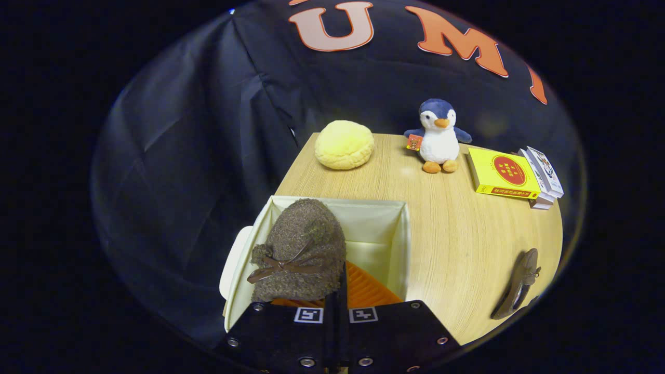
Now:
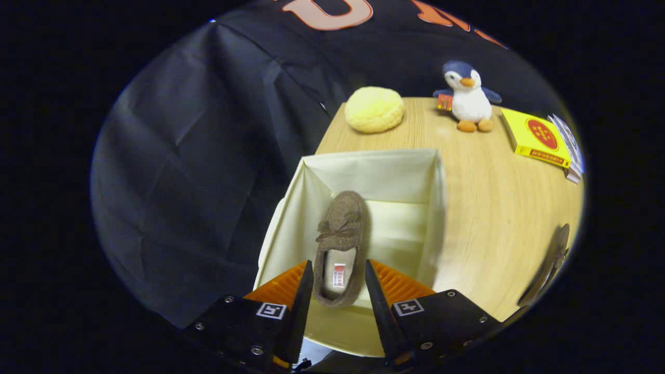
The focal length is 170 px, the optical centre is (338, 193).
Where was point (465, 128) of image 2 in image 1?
[430, 169]
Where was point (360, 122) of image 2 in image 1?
[329, 159]
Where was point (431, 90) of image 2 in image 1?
[404, 129]
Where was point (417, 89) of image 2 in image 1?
[389, 126]
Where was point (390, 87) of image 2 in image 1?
[363, 123]
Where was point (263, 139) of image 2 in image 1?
[229, 159]
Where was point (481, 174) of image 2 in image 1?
[442, 213]
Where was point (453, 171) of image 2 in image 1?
[415, 211]
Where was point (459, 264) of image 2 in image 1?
[421, 292]
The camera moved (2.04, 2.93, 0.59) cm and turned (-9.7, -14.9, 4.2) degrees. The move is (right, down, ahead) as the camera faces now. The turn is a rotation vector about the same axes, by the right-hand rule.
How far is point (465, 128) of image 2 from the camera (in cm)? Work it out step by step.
Match in image 1: (430, 169)
Lens distortion: too large to triangulate
Depth by eye ~ 32.2 cm
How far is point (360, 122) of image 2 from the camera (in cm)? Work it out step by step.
Match in image 1: (329, 159)
Lens distortion: too large to triangulate
Depth by eye ~ 40.7 cm
